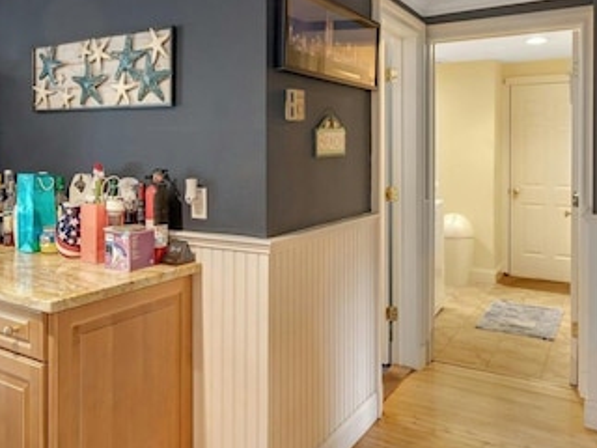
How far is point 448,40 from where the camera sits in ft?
11.4

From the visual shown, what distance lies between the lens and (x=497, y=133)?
5.77 m

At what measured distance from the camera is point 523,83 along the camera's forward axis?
584 cm

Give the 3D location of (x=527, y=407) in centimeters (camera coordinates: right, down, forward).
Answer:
(120, 95, 319)

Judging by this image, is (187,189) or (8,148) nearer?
(187,189)

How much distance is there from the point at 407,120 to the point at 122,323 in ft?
7.42

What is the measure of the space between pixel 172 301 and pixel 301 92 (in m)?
0.93

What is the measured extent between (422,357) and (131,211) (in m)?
2.32

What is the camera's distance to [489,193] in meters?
5.78

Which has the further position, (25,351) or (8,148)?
(8,148)

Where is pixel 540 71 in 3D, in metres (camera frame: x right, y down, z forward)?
(2.46, -1.58, 5.76)

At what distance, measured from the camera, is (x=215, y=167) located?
203cm

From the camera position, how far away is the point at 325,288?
2386 mm

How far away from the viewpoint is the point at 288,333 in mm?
2132

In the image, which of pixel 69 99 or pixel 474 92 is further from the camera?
pixel 474 92

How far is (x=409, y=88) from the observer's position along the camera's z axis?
3.41m

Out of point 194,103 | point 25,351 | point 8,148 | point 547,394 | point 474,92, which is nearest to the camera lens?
point 25,351

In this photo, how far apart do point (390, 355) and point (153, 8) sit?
8.58ft

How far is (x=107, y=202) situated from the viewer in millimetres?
2019

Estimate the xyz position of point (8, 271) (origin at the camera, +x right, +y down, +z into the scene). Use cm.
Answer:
(-102, 17, 189)

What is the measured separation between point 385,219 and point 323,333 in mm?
935

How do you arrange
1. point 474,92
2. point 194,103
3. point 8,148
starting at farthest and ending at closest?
point 474,92 → point 8,148 → point 194,103

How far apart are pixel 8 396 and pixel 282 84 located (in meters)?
1.37
